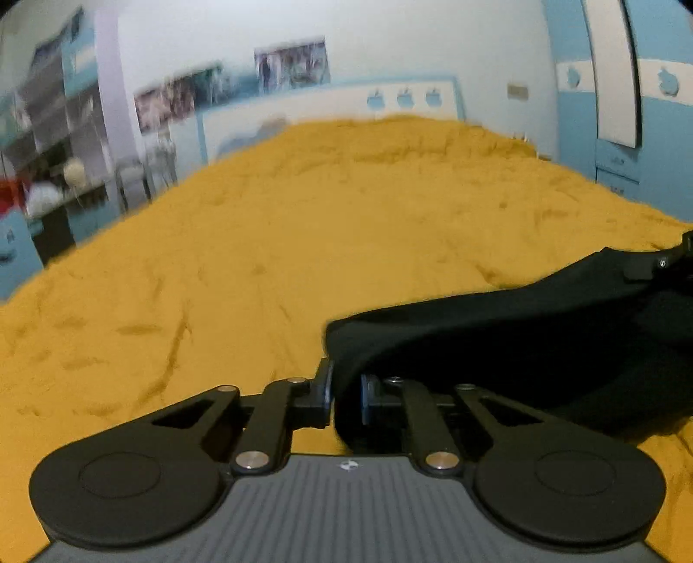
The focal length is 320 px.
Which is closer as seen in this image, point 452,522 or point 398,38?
point 452,522

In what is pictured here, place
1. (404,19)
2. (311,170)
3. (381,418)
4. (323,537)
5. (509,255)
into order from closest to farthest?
(323,537) → (381,418) → (509,255) → (311,170) → (404,19)

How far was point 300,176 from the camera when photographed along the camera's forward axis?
1094 millimetres

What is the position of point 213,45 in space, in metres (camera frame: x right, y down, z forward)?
(-0.830, -1.518, 1.516)

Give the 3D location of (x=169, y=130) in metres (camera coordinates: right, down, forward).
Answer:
(-1.165, -1.034, 1.765)

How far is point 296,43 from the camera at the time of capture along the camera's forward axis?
1.56m

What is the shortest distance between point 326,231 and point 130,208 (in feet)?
5.50

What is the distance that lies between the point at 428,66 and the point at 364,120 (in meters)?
0.70

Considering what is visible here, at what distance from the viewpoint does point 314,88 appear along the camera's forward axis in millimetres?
1693

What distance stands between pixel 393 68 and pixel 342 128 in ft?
2.30

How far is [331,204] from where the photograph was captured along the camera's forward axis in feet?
2.34

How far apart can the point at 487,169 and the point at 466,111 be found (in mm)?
1199

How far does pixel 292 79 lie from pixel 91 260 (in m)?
1.66

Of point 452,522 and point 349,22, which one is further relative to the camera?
point 349,22

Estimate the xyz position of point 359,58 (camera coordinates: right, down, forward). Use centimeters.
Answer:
(8.8, -136.3, 161.4)

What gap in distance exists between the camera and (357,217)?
0.60m

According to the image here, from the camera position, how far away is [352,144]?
4.287ft

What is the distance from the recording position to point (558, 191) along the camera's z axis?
65.6cm

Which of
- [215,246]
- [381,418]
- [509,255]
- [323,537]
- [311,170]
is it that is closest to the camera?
[323,537]

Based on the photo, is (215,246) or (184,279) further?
(215,246)

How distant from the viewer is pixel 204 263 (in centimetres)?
49.1

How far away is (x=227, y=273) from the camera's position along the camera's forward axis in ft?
1.46

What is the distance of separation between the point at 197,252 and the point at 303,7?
1.86 m
